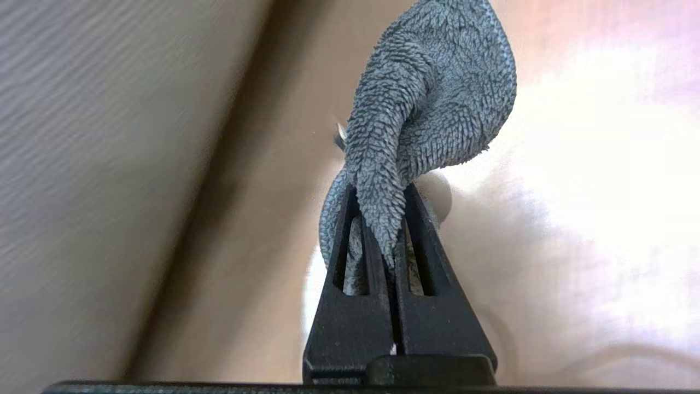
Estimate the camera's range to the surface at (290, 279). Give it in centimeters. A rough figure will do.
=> Approximately 25 cm.
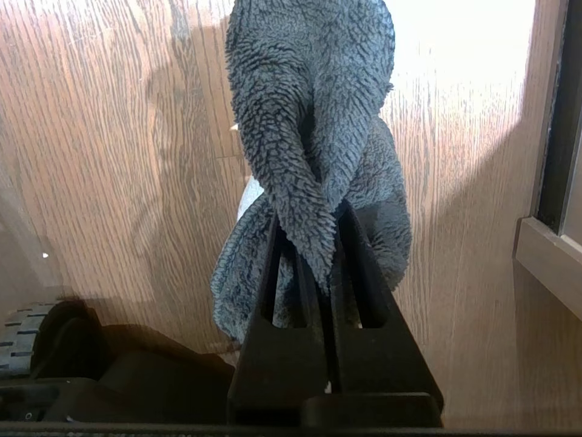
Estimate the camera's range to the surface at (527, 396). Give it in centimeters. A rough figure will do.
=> Approximately 61 cm.
